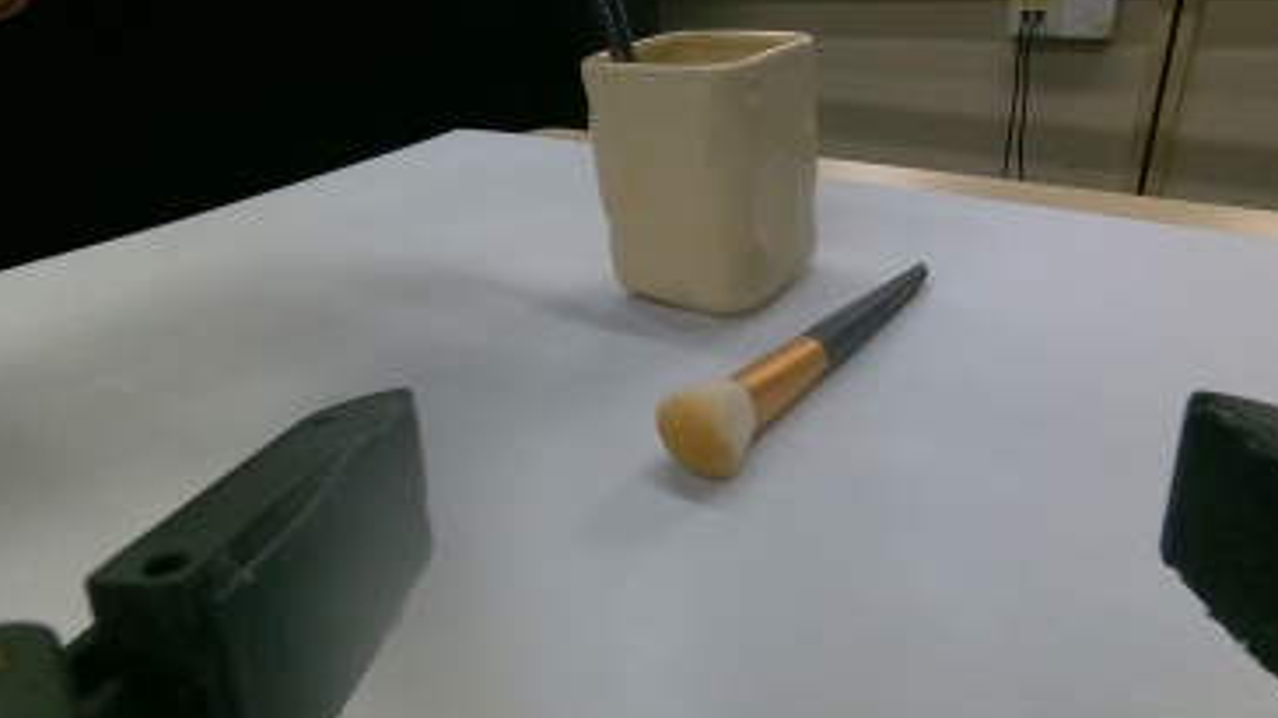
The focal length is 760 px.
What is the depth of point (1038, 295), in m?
0.34
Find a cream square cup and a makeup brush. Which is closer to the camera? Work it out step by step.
Cream square cup: pixel (705, 110), depth ~ 28.8 cm
Makeup brush: pixel (716, 415), depth ~ 23.5 cm
Comparison: 23.5 < 28.8
Closer: makeup brush
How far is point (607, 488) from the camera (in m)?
0.25
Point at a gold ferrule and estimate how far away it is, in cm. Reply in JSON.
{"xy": [779, 376], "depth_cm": 26.8}
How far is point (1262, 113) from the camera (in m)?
1.26
